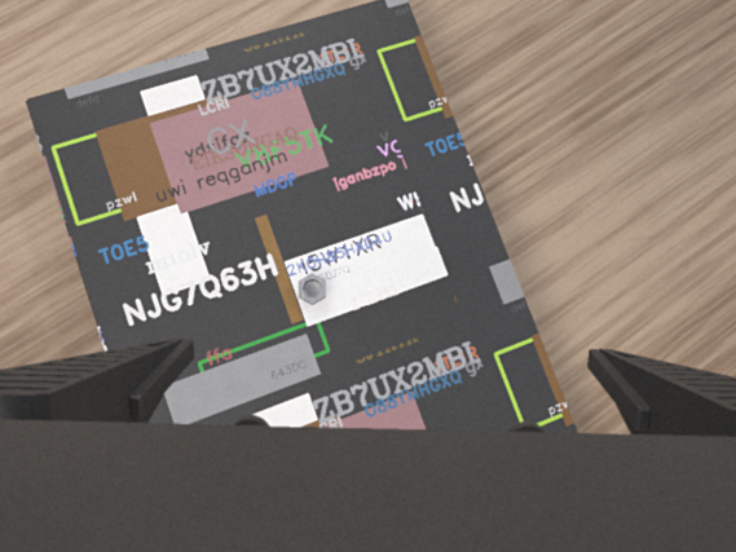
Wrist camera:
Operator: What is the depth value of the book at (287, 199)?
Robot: The book at (287, 199) appears at a camera distance of 8.6 inches.
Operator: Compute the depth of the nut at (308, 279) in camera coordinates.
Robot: From the lens, the nut at (308, 279) is about 8.3 inches away.
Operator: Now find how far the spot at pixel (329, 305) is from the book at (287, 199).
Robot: The direct distance between the book at (287, 199) and the spot at pixel (329, 305) works out to 1.6 inches.
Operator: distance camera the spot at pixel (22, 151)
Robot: The spot at pixel (22, 151) is at a depth of 9.1 inches.
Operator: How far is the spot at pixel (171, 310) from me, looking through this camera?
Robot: The distance from the camera to the spot at pixel (171, 310) is 8.3 inches.
